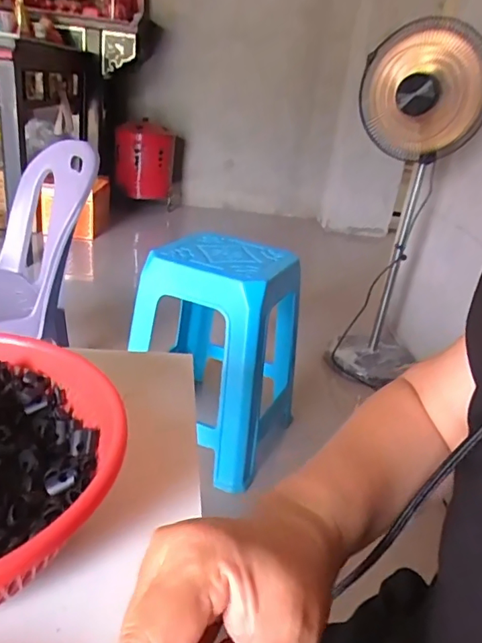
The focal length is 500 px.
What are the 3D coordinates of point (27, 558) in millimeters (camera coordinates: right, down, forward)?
(-105, 116, 244)

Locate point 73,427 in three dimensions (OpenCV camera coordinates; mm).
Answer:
(-128, 81, 381)

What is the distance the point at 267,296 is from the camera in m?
1.01

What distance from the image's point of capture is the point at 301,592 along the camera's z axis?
0.635 feet

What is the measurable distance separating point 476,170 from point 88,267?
2040 millimetres

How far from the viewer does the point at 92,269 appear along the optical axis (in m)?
2.82

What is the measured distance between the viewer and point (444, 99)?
126.8cm

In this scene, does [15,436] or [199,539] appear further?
[15,436]

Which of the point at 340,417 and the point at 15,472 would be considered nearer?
the point at 15,472

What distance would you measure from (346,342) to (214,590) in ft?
5.27

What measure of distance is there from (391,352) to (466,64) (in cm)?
88.3

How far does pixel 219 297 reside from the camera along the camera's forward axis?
100.5cm

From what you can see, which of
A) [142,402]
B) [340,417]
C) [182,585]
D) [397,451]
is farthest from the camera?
[340,417]

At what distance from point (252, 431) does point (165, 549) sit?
36.13 inches

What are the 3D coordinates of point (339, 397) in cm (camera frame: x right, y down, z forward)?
(33.4, 25.8, 171.9)

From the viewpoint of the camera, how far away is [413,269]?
164.7 cm

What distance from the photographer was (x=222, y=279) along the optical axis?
1.00 m

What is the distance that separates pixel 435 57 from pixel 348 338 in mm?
881

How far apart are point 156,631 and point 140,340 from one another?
980 mm

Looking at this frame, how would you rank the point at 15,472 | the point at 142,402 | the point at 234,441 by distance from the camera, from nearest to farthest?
the point at 15,472 → the point at 142,402 → the point at 234,441

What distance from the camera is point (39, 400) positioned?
15.51 inches

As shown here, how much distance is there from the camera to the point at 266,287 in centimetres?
99.1
